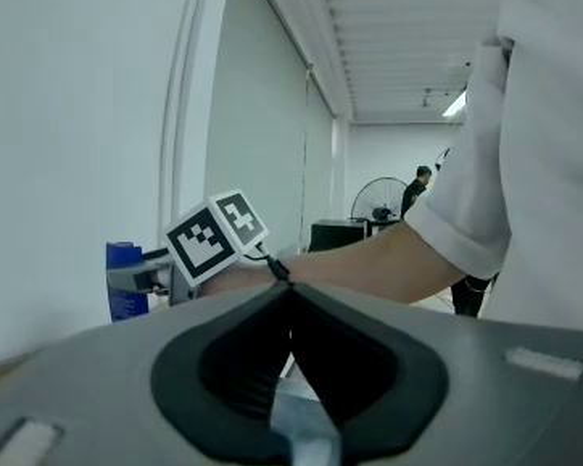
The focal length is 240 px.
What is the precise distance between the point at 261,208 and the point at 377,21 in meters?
2.292

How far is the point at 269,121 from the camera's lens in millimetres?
1629

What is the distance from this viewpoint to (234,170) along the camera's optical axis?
4.169ft

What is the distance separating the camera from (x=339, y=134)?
4.068 m

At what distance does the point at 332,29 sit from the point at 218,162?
86.60 inches

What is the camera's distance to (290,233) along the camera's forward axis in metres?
2.248

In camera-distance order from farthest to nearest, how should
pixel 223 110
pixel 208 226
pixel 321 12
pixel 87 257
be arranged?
pixel 321 12 → pixel 223 110 → pixel 87 257 → pixel 208 226

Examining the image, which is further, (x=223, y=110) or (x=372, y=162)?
(x=372, y=162)

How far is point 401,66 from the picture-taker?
2.662m

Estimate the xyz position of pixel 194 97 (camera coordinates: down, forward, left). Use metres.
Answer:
(-0.338, 0.529, 0.255)

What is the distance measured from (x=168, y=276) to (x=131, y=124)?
37.9cm

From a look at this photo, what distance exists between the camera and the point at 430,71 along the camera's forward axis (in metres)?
2.679

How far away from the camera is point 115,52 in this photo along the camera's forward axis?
0.328 metres

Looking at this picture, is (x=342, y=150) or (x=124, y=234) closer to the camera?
(x=124, y=234)

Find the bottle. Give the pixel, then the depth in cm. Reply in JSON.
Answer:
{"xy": [123, 307], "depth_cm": 28.9}

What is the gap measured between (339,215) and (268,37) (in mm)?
3197

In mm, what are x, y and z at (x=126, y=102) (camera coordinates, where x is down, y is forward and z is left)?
(-253, 394, 349)

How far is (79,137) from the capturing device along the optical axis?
0.319 meters
